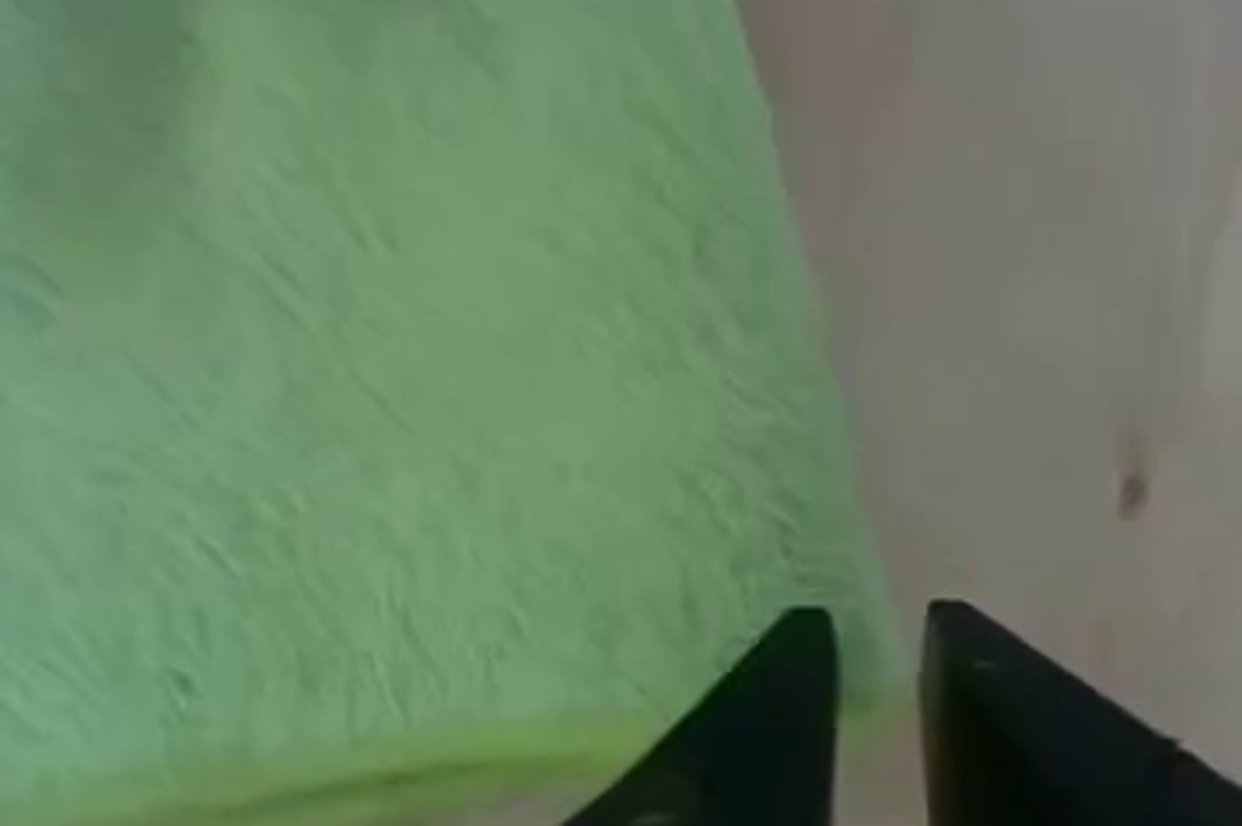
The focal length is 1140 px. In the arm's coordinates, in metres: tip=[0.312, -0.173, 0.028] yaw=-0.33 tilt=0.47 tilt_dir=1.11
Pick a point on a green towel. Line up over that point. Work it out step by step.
Green towel: pixel (243, 421)
Where the gripper would land: (837, 660)
Gap right in the image ≈ -0.073 m
Gap up in the image ≈ 0.028 m
Image right, in the arm's axes = (cos(yaw), sin(yaw)) = (cos(-0.33), sin(-0.33)) = (0.946, -0.324)
Image up, in the arm's axes = (-sin(yaw), cos(yaw)) = (0.324, 0.946)
Move = gap right * image right + gap up * image up = -0.073 * (0.946, -0.324) + 0.028 * (0.324, 0.946) = (-0.060, 0.050) m
Target = tip + move = (0.312, -0.173) + (-0.060, 0.050) = (0.252, -0.123) m
Length of the move = sqrt((-0.060)^2 + 0.050^2) = 0.078 m
Lined up before the move (within 0.02 m)? 0.078 >= 0.02, so no
